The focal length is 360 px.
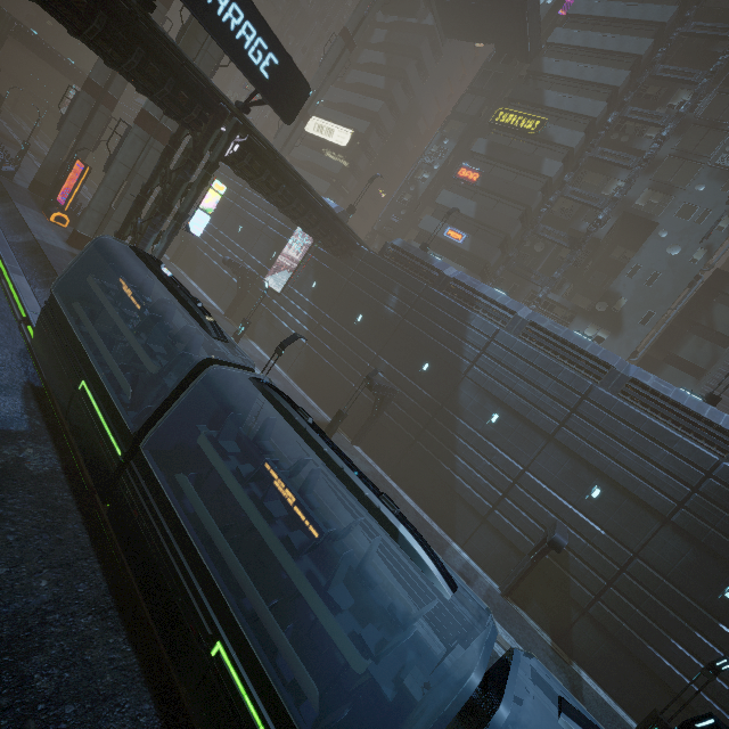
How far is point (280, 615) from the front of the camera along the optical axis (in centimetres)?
812

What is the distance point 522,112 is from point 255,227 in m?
27.8

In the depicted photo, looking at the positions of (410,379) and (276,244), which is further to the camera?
(276,244)

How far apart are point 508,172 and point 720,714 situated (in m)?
38.5

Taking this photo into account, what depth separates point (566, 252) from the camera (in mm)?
35094

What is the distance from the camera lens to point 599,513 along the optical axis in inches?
736

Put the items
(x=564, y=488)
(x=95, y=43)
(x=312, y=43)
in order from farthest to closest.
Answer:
(x=312, y=43)
(x=564, y=488)
(x=95, y=43)

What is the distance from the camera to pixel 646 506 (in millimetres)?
17891

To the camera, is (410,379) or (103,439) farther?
(410,379)

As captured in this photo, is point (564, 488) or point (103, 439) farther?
point (564, 488)

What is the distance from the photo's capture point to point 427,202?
136 ft

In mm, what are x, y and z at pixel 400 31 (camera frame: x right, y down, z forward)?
(4830, -44846, 49062)

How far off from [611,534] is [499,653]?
8563 millimetres

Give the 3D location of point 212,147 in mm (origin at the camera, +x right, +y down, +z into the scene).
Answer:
(-8044, -11478, 19281)

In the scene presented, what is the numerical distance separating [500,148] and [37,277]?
38301 millimetres

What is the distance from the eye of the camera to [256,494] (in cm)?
839

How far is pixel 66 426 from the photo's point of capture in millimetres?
12211

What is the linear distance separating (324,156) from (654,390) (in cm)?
4704

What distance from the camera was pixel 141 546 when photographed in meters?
8.24

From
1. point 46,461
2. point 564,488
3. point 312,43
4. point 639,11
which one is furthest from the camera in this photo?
point 312,43

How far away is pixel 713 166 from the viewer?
2941 cm

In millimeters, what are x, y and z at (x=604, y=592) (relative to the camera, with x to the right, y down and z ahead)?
(11779, 11219, 17906)

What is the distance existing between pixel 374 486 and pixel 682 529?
18.2m
